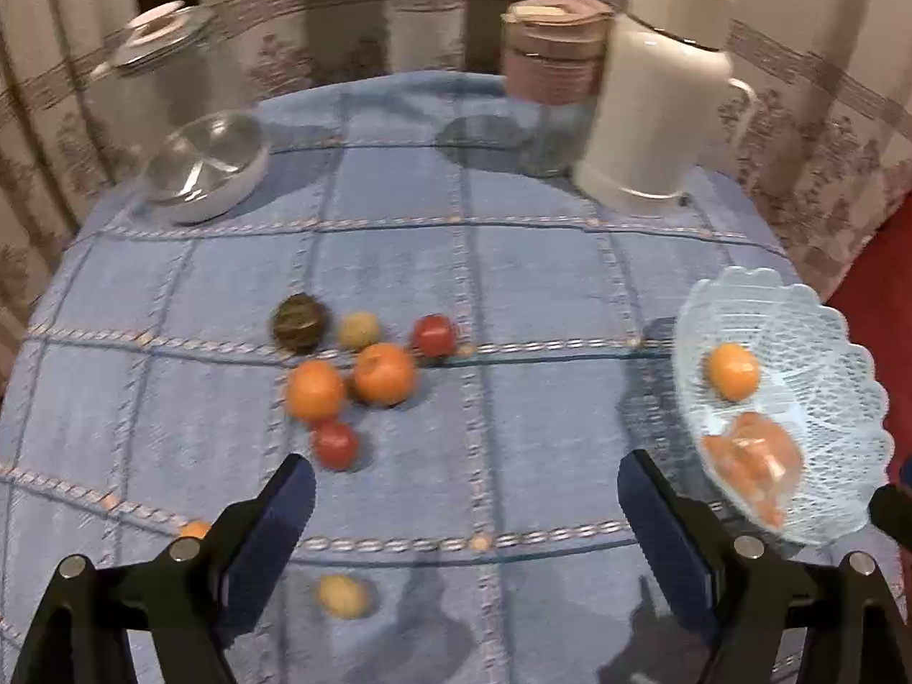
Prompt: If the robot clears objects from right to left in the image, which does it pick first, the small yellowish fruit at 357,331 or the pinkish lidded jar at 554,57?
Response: The pinkish lidded jar

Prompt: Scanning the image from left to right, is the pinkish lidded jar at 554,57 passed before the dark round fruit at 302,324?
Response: No

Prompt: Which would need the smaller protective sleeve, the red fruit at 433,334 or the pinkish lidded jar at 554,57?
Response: The red fruit

